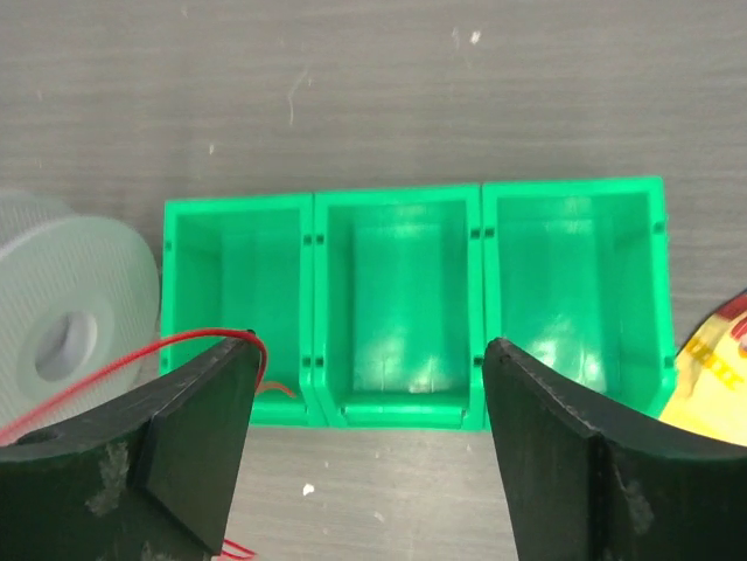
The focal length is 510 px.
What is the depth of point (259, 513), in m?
0.44
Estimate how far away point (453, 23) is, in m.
0.45
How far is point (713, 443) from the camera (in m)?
0.07
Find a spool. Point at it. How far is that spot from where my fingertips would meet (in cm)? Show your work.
Where the fingertips would meet: at (368, 348), depth ≈ 14.9 cm
Spool: at (26, 303), depth ≈ 31.9 cm
Ahead = object depth - fingertip depth = 31.9 - 14.9 = 17.0 cm
Right of the fingertips ≈ -22.2 cm
Down from the fingertips ≈ -0.8 cm
Distance = sqrt(ahead^2 + right^2 + down^2) = sqrt(17.0^2 + (-22.2)^2 + (-0.8)^2) = 28.0 cm
